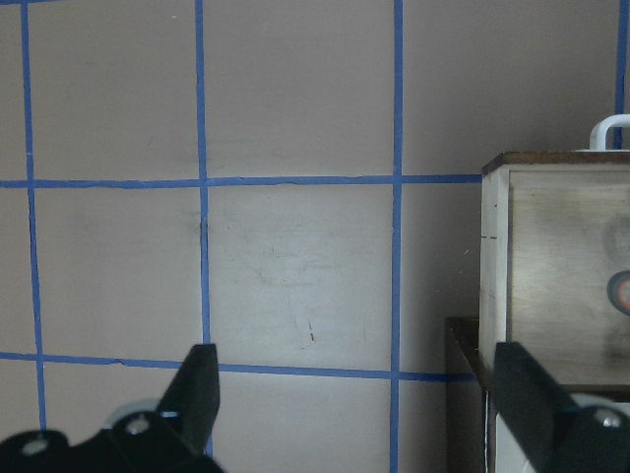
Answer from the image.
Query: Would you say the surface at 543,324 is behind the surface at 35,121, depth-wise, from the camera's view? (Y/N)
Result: N
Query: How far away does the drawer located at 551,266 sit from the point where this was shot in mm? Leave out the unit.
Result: 407
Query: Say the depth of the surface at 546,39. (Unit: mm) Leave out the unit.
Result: 506
